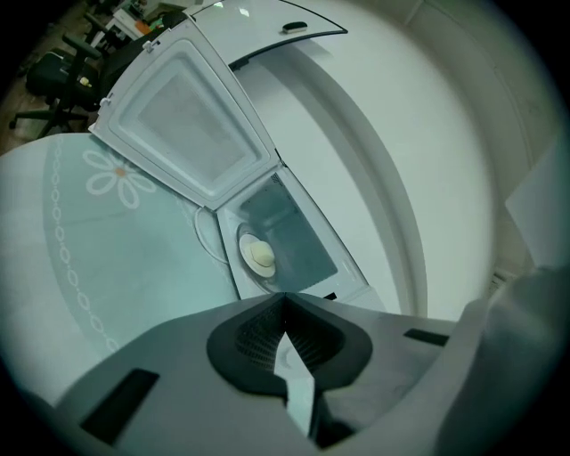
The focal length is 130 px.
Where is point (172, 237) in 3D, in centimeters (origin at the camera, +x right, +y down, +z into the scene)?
(-22.0, 1.8, 21.7)

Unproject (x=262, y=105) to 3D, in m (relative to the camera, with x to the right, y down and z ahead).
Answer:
(-0.130, -0.699, 0.606)

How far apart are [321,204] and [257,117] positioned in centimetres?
54.8

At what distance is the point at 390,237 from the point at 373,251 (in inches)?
5.73

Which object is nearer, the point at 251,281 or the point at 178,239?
the point at 178,239

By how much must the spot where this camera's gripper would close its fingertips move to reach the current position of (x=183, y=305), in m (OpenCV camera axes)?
(-0.170, 0.070, 0.056)

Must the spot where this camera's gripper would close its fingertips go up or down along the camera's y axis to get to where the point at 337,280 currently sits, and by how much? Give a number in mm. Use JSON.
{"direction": "down", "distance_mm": 37}

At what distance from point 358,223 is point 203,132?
77.6 cm

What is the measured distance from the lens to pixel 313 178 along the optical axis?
0.675 metres

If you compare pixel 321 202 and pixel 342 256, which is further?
pixel 321 202

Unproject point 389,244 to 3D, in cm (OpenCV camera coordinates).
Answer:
(65.6, 10.4, 71.8)

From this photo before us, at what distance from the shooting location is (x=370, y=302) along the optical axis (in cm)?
16.6

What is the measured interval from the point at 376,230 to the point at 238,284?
0.781 metres

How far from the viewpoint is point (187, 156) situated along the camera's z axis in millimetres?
228

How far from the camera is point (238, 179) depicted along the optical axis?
0.317 metres

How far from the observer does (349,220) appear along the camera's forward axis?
2.312ft

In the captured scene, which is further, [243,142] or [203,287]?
[243,142]

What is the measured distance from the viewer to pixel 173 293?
0.163 metres

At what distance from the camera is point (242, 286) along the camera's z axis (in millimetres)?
280

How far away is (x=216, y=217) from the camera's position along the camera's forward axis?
381mm

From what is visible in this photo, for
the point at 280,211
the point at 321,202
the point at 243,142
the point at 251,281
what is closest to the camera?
the point at 243,142

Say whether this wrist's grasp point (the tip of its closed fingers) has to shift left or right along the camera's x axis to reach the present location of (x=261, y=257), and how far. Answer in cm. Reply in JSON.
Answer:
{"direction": "left", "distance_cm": 6.8}

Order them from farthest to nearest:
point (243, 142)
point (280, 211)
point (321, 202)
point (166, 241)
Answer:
1. point (321, 202)
2. point (280, 211)
3. point (243, 142)
4. point (166, 241)

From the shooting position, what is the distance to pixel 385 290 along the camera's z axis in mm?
767

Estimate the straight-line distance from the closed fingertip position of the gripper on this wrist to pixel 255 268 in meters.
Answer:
0.216

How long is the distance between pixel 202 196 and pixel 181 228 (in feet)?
0.349

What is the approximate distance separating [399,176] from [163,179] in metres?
0.880
